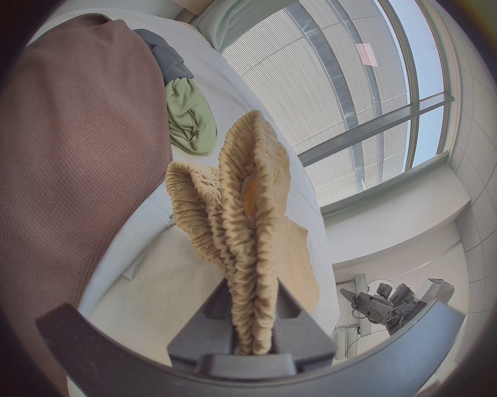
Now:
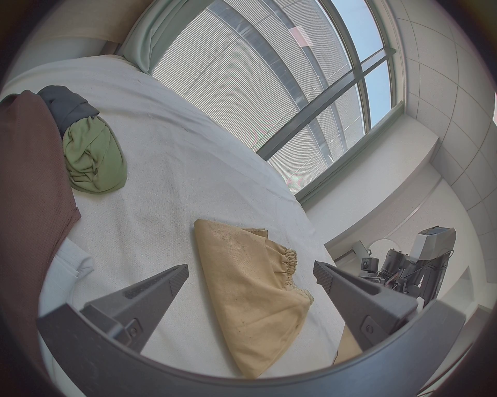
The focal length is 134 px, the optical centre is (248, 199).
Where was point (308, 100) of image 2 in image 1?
[358, 119]
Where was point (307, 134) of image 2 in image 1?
[347, 153]
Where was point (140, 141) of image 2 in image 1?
[222, 117]
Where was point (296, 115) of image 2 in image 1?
[344, 132]
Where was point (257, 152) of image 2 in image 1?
[298, 156]
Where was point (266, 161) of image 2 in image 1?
[304, 167]
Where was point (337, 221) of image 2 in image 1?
[350, 247]
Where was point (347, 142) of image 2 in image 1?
[384, 173]
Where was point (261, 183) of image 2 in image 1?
[299, 187]
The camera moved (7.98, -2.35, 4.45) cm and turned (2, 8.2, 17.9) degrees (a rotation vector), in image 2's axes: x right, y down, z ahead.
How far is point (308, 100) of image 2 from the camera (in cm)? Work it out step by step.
Same point in image 1: (358, 119)
Lens distortion: too large to triangulate
Estimated depth ≈ 115.1 cm
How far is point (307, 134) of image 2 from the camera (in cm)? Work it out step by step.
Same point in image 1: (347, 153)
Lens distortion: too large to triangulate
Estimated depth ≈ 136.9 cm
